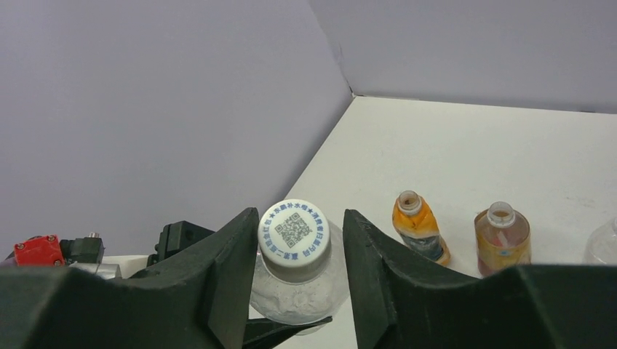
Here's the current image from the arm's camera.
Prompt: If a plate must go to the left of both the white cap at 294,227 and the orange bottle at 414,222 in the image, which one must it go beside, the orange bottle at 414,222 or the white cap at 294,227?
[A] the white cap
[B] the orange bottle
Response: A

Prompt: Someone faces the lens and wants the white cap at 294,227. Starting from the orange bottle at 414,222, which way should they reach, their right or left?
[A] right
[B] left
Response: A

